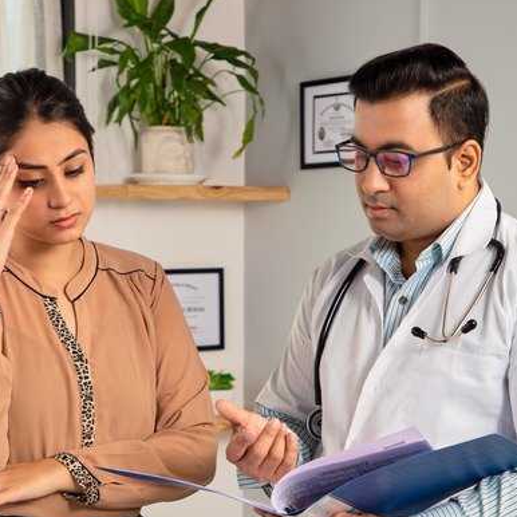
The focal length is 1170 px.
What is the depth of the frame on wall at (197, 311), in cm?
395.5
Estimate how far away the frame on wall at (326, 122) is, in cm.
376.2
